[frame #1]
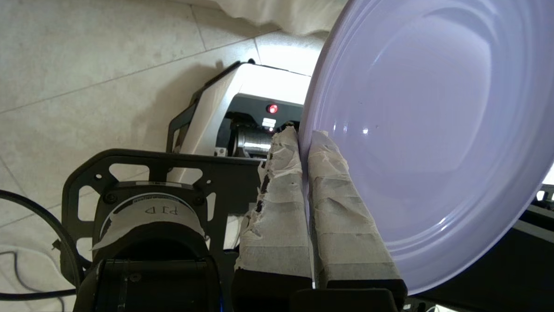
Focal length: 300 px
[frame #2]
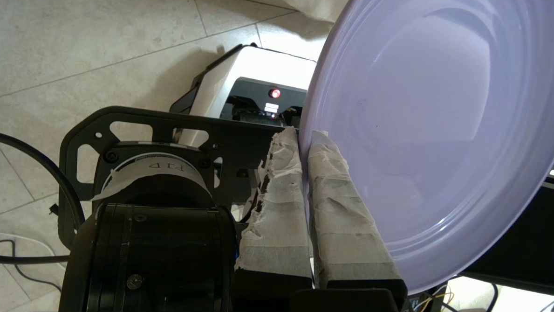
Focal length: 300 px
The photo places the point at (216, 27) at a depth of 1.040 metres.
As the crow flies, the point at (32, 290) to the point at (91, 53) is 0.876 metres.
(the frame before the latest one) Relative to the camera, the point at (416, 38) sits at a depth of 0.158 metres.
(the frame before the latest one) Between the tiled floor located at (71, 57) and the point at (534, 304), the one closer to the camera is the point at (534, 304).
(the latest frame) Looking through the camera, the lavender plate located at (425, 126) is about 0.192 metres away.
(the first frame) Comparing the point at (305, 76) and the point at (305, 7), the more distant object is the point at (305, 76).
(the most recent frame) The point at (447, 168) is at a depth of 0.211 metres.
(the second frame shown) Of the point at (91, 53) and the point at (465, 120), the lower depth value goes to the point at (465, 120).
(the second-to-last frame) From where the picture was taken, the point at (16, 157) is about 0.949 metres away.
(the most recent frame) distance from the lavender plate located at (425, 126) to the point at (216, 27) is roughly 0.992 metres
